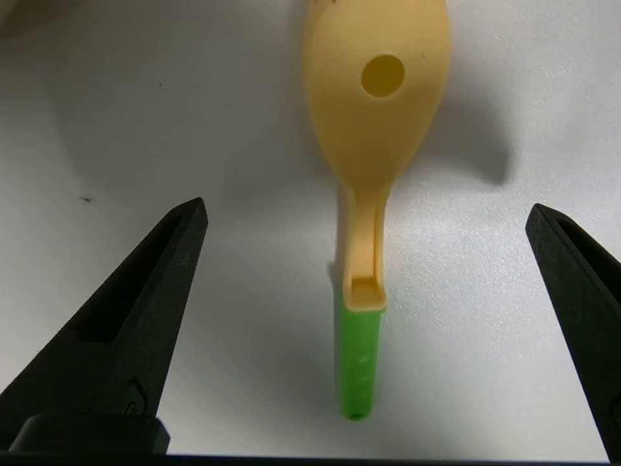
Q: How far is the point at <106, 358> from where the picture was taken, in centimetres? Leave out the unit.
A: 7.5
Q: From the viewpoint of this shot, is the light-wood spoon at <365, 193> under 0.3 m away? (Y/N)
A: Y
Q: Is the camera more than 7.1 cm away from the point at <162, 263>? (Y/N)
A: Y
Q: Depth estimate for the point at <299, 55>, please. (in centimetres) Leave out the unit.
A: 11.8
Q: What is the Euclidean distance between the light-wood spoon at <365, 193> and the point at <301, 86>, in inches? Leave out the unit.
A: 1.4
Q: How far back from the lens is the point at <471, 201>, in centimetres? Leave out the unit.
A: 14.3
